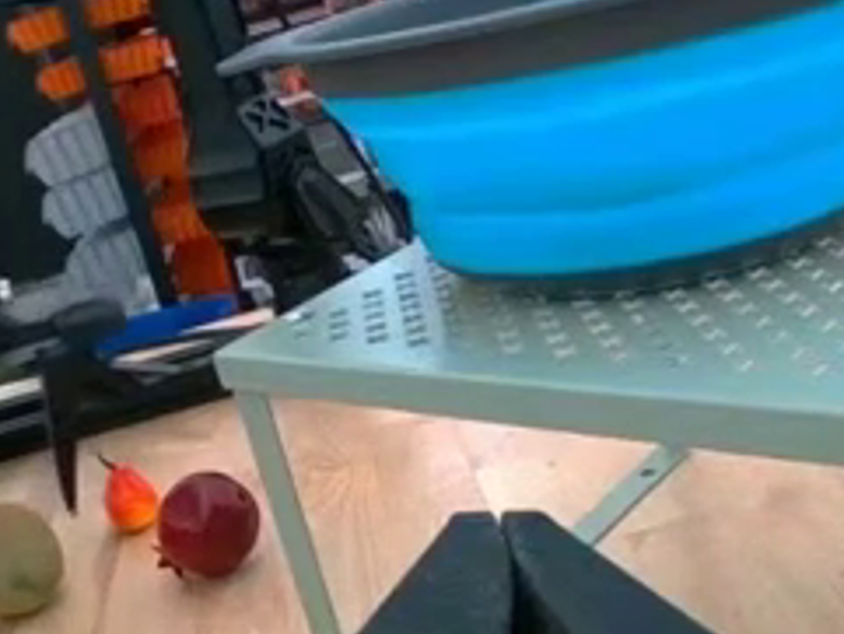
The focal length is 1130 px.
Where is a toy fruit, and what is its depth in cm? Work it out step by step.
Position in the image: (211, 516)
Edges: (208, 474), (208, 576)
Apparent span = 576 - 474 = 102 px
Actual span ≈ 4.7 cm
Depth = focal length · actual span / apparent span = 1130 · 4.7 / 102 = 52.1 cm
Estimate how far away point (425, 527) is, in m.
0.53
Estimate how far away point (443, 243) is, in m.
0.33
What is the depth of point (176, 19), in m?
0.69
